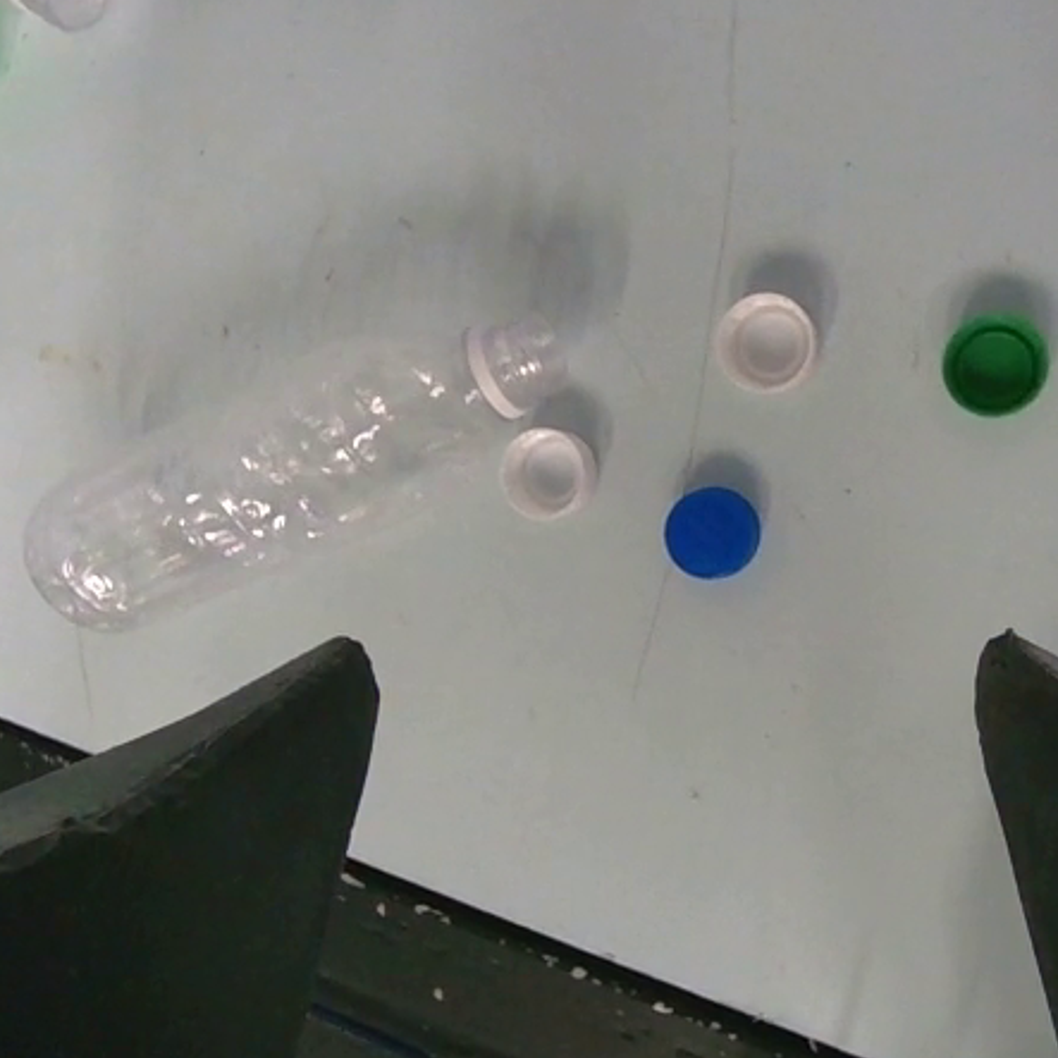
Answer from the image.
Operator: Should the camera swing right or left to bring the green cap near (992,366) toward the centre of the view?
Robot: right
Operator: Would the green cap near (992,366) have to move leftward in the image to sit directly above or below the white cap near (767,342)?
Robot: yes
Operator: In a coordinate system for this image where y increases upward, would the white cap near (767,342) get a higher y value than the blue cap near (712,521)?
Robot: yes
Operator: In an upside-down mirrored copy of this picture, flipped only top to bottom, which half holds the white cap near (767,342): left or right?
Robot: right
